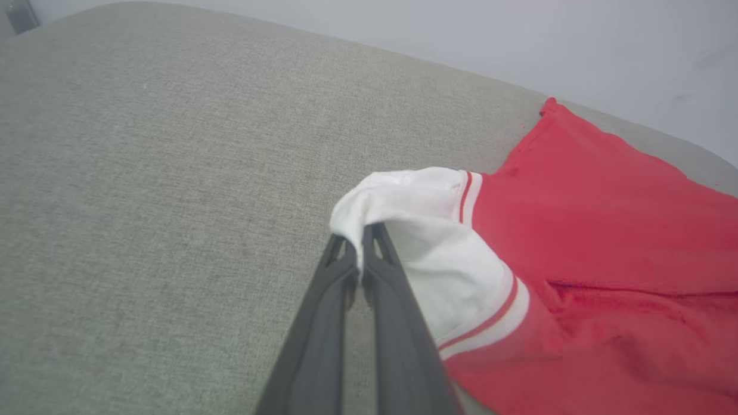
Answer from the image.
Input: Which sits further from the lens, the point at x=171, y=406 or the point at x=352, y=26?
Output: the point at x=352, y=26
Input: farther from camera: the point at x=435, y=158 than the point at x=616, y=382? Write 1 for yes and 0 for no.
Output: 1
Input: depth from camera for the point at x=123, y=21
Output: 12.5 inches
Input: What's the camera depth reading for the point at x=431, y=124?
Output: 11.2 inches
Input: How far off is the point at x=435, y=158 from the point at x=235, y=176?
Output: 6.2 inches
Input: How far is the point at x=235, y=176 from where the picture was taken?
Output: 7.7 inches
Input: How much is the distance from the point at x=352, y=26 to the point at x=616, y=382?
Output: 25.9 inches
